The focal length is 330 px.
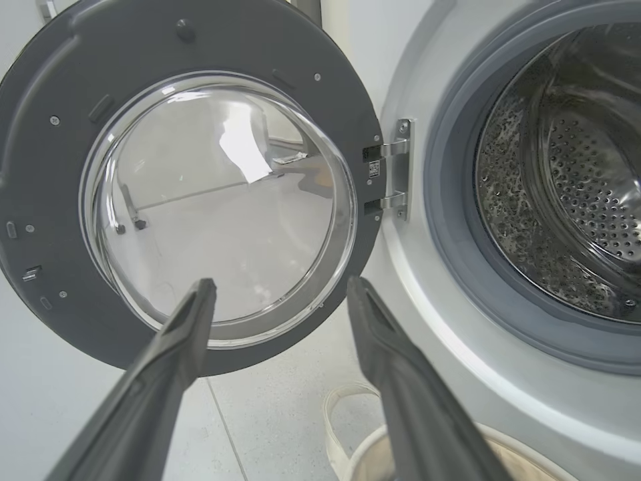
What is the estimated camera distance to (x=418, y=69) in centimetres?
40.8

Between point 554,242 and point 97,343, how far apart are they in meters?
0.712

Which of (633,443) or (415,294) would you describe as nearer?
(633,443)

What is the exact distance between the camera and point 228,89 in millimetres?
333

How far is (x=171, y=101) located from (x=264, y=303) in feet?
0.871

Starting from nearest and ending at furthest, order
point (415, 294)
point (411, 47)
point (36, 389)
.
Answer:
1. point (411, 47)
2. point (415, 294)
3. point (36, 389)

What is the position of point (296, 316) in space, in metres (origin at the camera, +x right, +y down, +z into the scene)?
(-0.034, 0.105, 0.455)

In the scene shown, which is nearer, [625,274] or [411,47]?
[411,47]

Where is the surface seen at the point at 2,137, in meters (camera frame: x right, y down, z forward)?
(-0.286, -0.094, 0.258)

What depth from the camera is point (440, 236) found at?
453 millimetres

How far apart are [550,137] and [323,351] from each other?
2.077 ft

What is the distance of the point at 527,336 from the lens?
1.294 feet

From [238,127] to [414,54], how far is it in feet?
0.740

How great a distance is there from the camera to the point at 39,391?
0.757 meters

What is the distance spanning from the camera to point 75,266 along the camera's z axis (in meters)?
0.307

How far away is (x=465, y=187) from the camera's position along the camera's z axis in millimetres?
446

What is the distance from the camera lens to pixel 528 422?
0.394 meters

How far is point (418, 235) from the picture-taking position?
48.9 cm

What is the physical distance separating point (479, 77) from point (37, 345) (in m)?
1.243

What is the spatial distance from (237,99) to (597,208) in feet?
1.939

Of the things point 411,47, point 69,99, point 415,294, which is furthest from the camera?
point 415,294

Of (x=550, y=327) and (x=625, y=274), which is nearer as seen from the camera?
(x=550, y=327)

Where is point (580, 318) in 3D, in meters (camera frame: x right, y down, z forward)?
(0.293, 0.088, 0.400)
